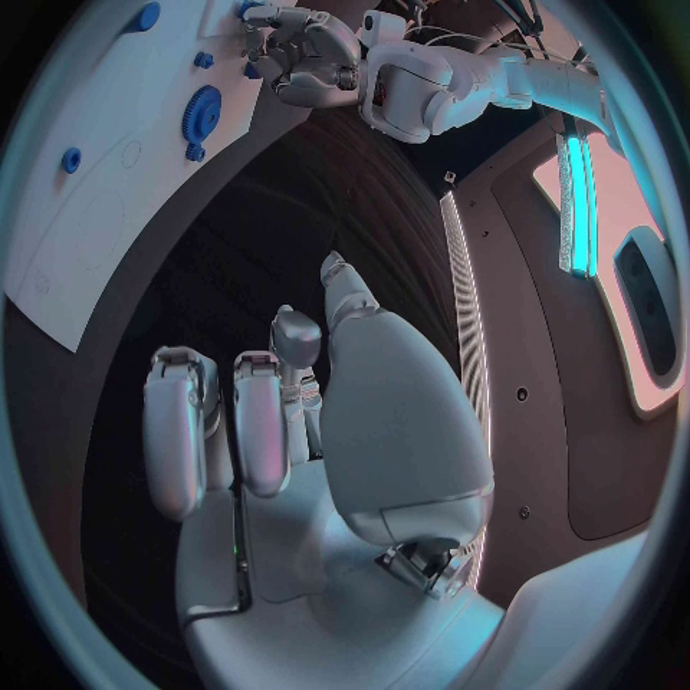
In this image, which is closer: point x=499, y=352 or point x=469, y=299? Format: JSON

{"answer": "point x=499, y=352"}

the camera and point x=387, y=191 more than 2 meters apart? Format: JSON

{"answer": false}

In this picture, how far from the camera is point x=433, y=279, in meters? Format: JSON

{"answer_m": 1.43}

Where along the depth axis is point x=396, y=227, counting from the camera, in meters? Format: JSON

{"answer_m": 1.27}

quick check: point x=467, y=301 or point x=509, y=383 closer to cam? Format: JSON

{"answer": "point x=509, y=383"}

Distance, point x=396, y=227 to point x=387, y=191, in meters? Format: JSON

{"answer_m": 0.33}

